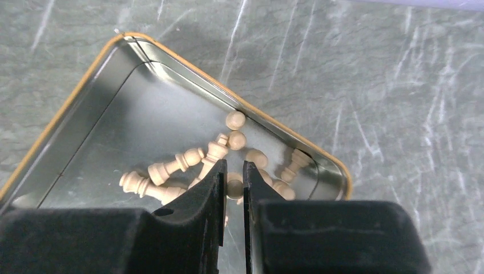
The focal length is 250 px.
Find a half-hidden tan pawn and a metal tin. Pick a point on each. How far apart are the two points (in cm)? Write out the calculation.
Half-hidden tan pawn: at (160, 170), depth ≈ 18.6 cm
Metal tin: at (145, 109), depth ≈ 19.9 cm
Offset in the image plane ≈ 5.0 cm
Depth offset = 19.9 - 18.6 = 1.3 cm
Straight-line distance = √(offset in the image plane² + depth offset²) = √(5.0² + 1.3²) = 5.2 cm
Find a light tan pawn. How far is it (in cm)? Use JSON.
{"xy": [301, 160], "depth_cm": 19.6}
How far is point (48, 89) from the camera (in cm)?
19.3
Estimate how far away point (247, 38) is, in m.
0.22
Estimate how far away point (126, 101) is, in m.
0.20
